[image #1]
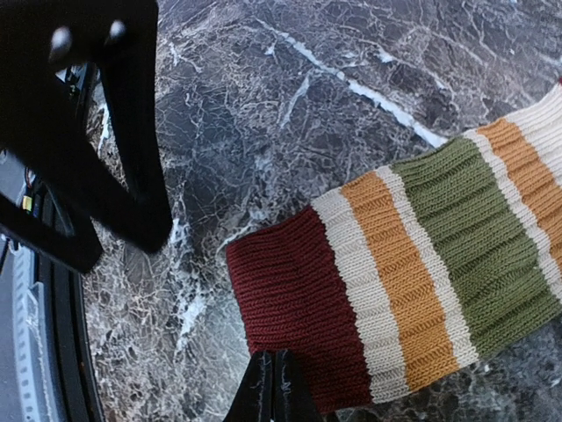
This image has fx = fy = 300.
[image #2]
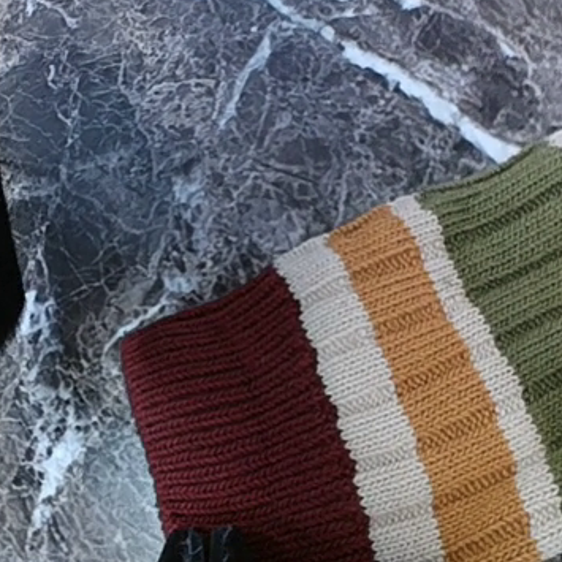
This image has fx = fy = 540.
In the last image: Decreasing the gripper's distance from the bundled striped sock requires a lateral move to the right.
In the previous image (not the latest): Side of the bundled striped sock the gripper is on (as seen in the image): left
